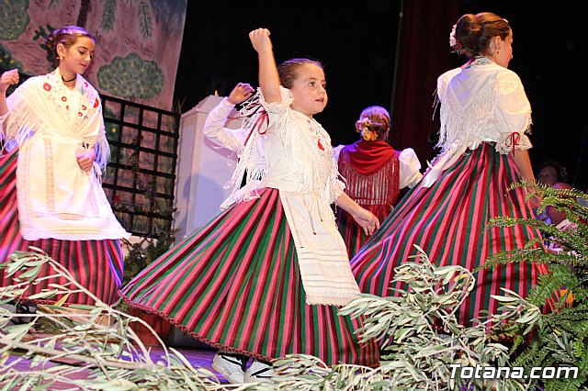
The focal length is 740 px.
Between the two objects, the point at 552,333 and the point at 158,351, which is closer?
the point at 552,333

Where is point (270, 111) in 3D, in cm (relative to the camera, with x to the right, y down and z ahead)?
(-9, -31, 276)

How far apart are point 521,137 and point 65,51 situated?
2239 mm

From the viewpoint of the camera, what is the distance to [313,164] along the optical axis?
281cm

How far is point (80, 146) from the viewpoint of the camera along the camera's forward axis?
12.3 feet

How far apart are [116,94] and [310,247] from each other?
3977 mm

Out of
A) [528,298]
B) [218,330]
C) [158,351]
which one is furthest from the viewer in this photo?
[158,351]

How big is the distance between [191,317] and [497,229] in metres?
1.20

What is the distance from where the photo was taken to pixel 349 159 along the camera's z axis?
14.8 ft

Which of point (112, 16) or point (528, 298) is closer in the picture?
point (528, 298)

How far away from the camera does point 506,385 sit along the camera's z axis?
138 centimetres

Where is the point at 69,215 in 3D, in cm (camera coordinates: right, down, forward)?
(-108, 10, 359)

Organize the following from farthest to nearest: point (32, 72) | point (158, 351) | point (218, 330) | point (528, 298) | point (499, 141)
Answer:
point (32, 72)
point (158, 351)
point (499, 141)
point (218, 330)
point (528, 298)

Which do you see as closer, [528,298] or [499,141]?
[528,298]

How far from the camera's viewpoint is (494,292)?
2.69 metres

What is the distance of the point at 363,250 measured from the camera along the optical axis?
309 centimetres

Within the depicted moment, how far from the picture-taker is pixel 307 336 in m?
2.51

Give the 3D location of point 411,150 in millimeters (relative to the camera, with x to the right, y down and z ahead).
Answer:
(724, -281, 4594)

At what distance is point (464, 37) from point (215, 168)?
9.76 ft

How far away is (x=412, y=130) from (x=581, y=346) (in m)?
5.41

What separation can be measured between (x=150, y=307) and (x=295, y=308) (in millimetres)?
489

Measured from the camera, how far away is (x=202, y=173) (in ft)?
19.1

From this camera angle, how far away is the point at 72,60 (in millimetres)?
3719
